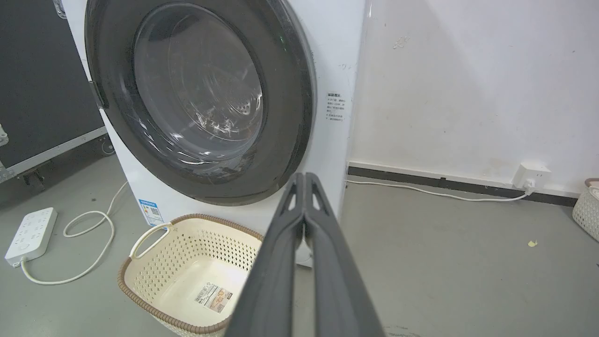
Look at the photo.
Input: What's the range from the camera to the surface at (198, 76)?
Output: 0.473 m
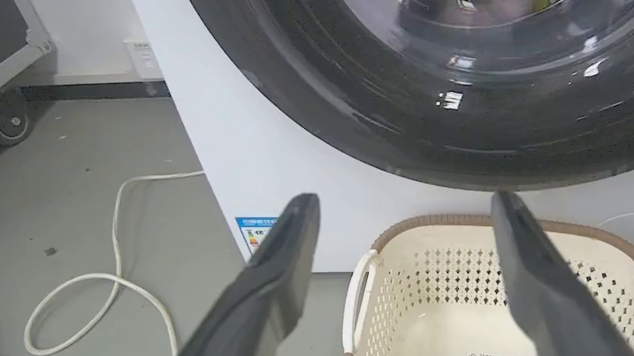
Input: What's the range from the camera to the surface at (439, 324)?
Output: 0.535 m
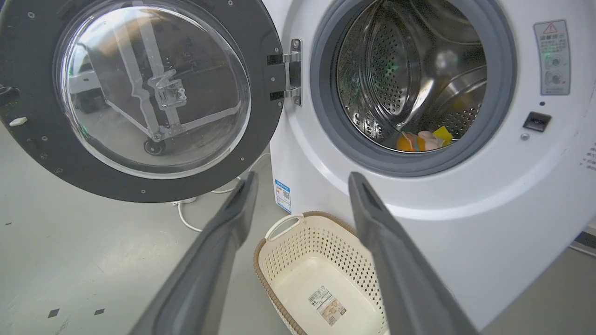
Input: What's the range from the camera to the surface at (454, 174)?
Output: 0.361 m
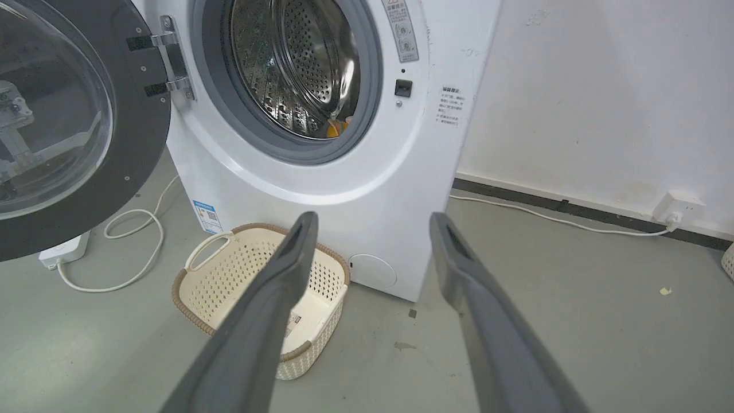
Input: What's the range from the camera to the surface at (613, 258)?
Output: 0.790 m
